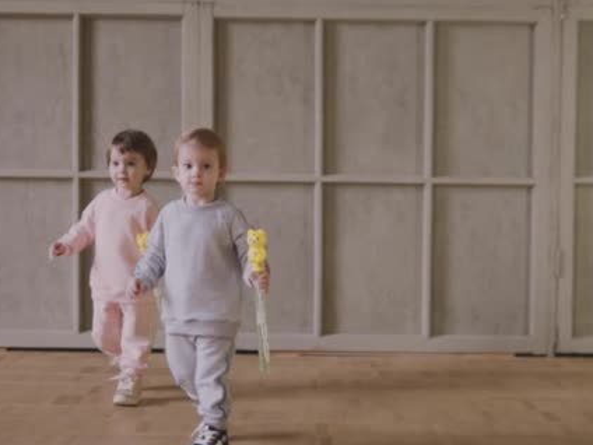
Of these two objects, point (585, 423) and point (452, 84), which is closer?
point (585, 423)

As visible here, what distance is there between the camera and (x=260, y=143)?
3.66 metres

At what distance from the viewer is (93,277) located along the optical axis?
9.86ft

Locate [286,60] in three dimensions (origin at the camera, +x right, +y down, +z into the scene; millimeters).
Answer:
(-47, -721, 3646)

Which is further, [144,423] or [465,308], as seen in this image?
[465,308]

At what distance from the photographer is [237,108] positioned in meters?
3.65

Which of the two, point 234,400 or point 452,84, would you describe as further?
point 452,84

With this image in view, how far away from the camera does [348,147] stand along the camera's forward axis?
367cm

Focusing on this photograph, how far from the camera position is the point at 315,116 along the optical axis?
364cm

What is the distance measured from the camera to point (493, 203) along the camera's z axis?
368 cm

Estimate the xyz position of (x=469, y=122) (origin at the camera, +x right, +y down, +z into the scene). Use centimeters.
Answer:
(77, -45, 367)

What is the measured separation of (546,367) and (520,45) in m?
1.41

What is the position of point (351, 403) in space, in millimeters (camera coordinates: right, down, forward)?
(194, 635, 2862)

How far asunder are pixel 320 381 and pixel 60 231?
1.38 metres

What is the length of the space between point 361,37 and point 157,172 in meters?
1.09

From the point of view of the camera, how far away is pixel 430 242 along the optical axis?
3.64 m

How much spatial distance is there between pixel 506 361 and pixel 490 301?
0.28m

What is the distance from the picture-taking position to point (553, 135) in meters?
3.64

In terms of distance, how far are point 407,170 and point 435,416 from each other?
131 centimetres

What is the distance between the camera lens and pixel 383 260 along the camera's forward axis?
3685 mm

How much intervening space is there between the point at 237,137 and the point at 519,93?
1.28 metres
